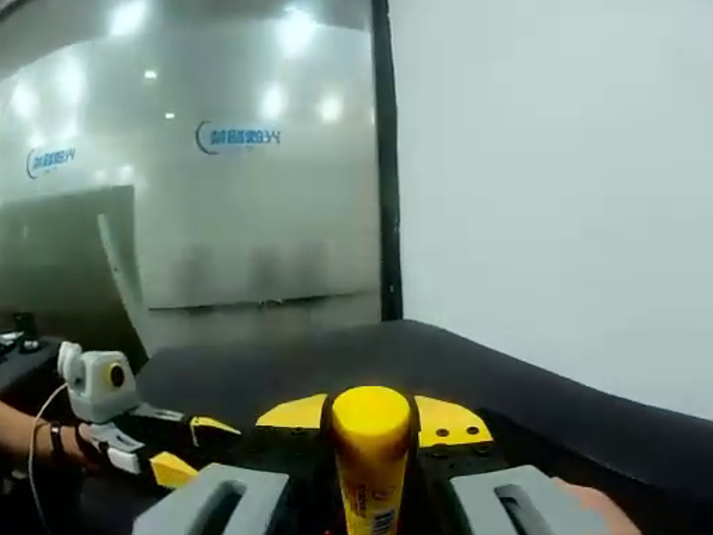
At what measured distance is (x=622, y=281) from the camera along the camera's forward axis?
0.292 metres

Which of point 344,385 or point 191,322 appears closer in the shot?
point 344,385

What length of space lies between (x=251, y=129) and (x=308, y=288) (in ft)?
1.541

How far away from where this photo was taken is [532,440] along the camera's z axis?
15.0cm

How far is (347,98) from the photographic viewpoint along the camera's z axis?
2.623ft

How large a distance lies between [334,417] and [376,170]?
0.831 m

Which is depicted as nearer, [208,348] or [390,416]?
[390,416]

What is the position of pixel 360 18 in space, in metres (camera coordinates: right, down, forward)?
(-0.005, -0.878, 0.781)

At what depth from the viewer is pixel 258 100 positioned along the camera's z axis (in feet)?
2.341

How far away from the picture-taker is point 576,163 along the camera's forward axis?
343mm

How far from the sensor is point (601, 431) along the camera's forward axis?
0.728 ft

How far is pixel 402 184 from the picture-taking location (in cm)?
82.1

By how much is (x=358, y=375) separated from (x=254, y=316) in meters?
0.396

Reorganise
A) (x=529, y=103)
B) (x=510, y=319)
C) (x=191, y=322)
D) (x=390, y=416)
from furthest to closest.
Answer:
(x=191, y=322) → (x=510, y=319) → (x=529, y=103) → (x=390, y=416)

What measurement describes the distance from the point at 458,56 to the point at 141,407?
0.854 meters

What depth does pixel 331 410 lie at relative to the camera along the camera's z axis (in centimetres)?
10.0

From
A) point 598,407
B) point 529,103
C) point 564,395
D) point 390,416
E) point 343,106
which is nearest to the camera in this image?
point 390,416

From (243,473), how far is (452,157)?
2.241 feet

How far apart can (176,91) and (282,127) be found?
1.161 feet

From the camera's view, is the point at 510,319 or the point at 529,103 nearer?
the point at 529,103

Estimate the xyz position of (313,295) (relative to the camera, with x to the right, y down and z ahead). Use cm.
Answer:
(-12.0, 7.8, 82.2)

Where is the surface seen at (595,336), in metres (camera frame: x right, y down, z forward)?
(0.360, 0.108, 0.335)

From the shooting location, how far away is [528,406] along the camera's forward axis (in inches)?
12.89
